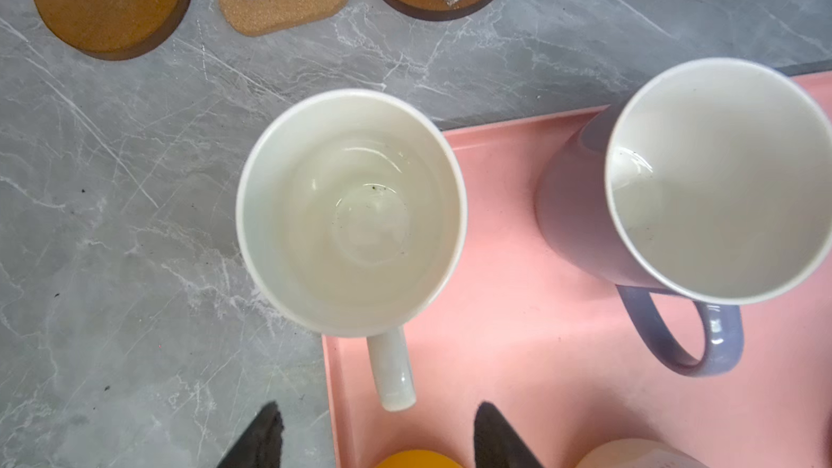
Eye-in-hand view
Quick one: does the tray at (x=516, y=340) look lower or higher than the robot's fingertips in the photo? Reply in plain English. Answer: The tray at (x=516, y=340) is higher in the photo.
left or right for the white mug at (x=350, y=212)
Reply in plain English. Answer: Left, that's it.
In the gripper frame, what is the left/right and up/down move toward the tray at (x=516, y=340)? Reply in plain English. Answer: Shift 0.087 m right and 0.070 m down.
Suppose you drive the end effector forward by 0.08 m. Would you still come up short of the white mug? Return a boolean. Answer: True
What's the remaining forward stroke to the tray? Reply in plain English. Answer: Still 0.102 m.
